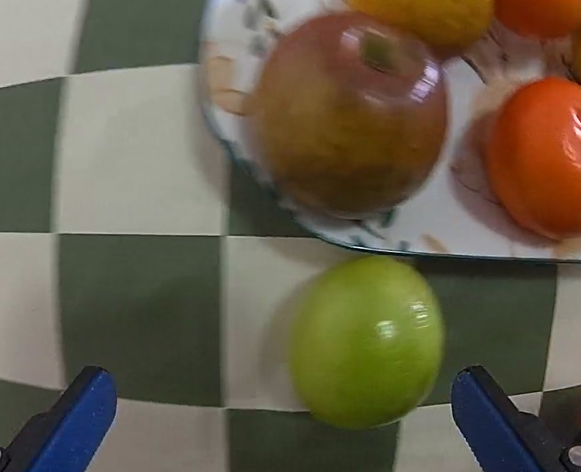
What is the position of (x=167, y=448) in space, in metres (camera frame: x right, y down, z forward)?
(-0.058, 0.101, 0.170)

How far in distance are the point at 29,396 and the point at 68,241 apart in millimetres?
86

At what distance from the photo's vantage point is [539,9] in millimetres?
126

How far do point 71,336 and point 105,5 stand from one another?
165 mm

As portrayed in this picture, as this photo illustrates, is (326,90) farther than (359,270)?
No

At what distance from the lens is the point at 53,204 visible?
0.552 ft

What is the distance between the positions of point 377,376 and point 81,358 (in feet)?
0.439

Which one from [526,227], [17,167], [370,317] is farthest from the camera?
[17,167]

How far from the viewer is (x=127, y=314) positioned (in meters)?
0.169

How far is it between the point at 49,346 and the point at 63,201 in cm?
7.0

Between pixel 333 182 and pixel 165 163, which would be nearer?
pixel 333 182

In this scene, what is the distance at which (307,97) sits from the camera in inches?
4.23

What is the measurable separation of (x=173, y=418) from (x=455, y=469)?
0.144 m

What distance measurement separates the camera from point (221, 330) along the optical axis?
171 millimetres

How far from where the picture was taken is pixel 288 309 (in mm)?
172

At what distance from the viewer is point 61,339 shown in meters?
0.168

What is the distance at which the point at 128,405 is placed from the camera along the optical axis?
0.169 meters

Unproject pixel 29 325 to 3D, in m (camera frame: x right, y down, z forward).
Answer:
(-0.127, 0.043, 0.168)

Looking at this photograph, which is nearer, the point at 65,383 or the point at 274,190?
the point at 274,190

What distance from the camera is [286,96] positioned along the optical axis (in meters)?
0.110

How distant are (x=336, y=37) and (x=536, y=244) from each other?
0.381ft

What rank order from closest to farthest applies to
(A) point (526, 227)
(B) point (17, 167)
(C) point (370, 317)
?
(C) point (370, 317) < (A) point (526, 227) < (B) point (17, 167)

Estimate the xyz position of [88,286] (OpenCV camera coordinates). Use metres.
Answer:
(-0.091, 0.022, 0.169)
